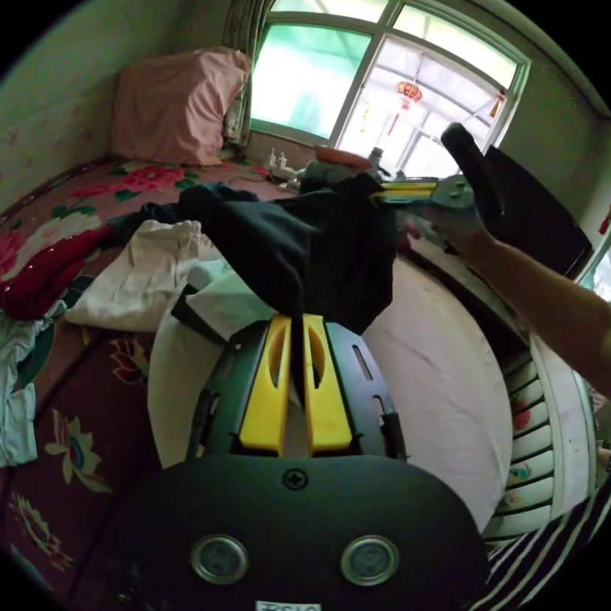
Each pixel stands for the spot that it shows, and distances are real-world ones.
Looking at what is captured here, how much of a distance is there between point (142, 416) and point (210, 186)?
75.1cm

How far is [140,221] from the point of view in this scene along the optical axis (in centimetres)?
50.4

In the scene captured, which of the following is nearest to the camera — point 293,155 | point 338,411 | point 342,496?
point 342,496

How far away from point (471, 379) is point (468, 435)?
179 millimetres

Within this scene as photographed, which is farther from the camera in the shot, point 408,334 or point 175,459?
point 408,334

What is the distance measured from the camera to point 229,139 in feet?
4.331

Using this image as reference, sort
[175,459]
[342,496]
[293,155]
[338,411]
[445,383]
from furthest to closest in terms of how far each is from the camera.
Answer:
[293,155] → [445,383] → [175,459] → [338,411] → [342,496]

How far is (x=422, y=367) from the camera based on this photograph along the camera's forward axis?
1.422 feet

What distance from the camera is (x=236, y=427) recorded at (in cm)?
6.0

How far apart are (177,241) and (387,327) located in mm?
595

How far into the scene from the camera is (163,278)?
41.1cm

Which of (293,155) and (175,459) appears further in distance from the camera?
(293,155)

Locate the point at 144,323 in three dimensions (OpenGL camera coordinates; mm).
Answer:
(-308, -30, -326)

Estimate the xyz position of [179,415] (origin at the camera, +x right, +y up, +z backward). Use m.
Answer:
(-0.174, -0.149, -0.230)

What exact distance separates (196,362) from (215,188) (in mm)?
653

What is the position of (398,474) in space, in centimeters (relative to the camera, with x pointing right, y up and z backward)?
(2.6, -4.6, -4.2)

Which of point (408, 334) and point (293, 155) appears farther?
point (293, 155)

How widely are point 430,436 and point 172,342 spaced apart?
0.509 metres

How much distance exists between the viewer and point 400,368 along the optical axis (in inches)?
16.27

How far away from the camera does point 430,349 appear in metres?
0.486

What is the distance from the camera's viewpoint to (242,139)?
56.49 inches

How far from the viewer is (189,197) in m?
0.656

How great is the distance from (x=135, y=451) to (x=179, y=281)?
35.2 centimetres
